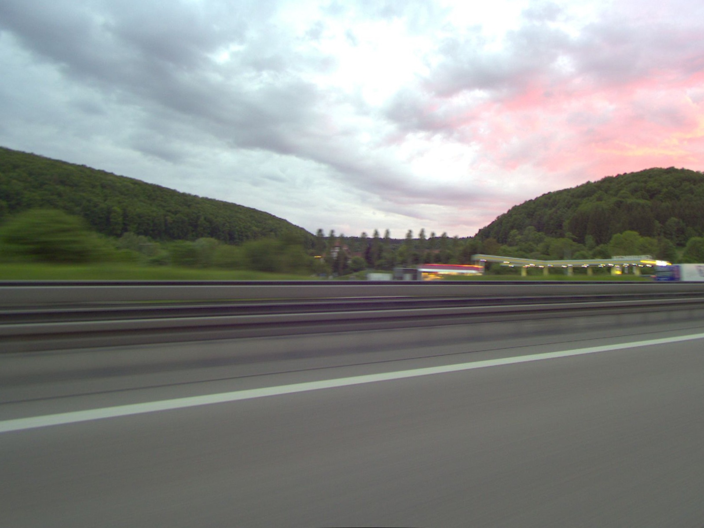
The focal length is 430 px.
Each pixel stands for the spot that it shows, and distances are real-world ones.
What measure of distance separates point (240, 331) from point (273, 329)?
0.48 meters

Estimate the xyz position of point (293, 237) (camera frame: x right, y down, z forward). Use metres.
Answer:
(-8.86, -3.91, 67.17)

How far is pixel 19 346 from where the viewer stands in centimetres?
511

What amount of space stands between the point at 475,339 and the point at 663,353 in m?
3.40

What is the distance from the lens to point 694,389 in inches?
210

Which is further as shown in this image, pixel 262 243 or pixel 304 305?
pixel 262 243

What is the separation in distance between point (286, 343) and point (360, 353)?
151cm

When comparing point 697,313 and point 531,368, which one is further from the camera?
point 697,313

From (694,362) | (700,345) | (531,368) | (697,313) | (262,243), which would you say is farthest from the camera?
(262,243)

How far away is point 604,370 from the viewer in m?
6.31

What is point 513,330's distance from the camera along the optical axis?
10.00 metres

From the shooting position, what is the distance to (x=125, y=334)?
18.4ft

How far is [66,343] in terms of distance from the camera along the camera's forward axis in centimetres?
530

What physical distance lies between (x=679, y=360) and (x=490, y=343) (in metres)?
3.12

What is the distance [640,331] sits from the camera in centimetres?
1035

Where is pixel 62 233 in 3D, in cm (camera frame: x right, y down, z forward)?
(-2841, -282, 4407)

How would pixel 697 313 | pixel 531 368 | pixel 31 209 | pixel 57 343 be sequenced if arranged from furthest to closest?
1. pixel 31 209
2. pixel 697 313
3. pixel 531 368
4. pixel 57 343

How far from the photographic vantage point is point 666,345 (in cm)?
855

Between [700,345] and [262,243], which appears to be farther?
[262,243]

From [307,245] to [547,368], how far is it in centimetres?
6272

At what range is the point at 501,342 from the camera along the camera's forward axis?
842cm

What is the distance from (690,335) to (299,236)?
60.4 m

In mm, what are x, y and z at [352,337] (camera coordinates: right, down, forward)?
(10, 1420, 8763)
